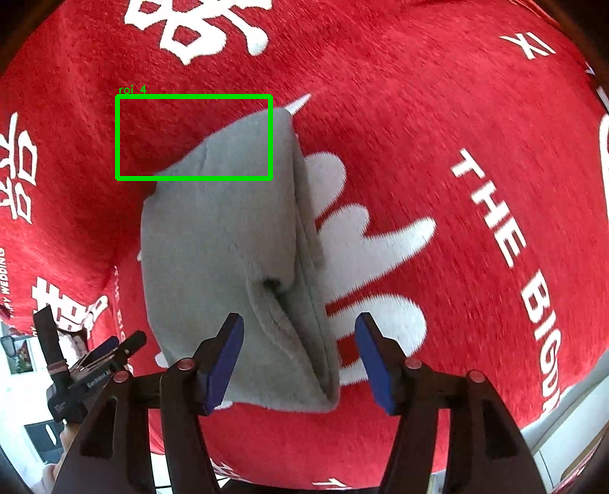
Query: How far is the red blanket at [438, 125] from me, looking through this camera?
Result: 16.7 centimetres
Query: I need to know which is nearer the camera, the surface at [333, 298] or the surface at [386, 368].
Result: the surface at [386, 368]
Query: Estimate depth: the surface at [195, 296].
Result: 20.8 centimetres
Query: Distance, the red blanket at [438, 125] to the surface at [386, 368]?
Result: 21.3 centimetres
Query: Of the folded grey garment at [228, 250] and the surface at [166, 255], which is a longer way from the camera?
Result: the surface at [166, 255]
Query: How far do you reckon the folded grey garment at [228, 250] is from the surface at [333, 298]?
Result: 9.4 centimetres
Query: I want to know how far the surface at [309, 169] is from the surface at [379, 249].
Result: 9.8 centimetres
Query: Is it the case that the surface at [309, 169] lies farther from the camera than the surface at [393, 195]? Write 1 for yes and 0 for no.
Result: 1
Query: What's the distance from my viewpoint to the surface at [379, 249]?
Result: 17.5 centimetres
